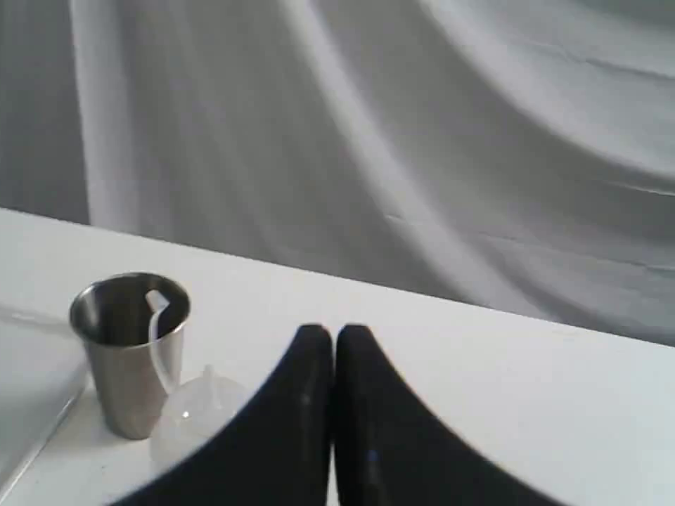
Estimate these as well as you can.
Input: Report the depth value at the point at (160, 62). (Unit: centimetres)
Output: About 118.8 cm.
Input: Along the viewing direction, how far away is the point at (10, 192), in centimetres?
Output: Estimated at 137.9 cm.
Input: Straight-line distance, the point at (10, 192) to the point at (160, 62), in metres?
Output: Straight line: 0.485 m.
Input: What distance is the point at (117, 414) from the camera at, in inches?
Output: Approximately 20.6 in.
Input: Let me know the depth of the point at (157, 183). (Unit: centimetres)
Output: Close to 133.8 cm.
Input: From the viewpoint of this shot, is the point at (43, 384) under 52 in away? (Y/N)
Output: Y
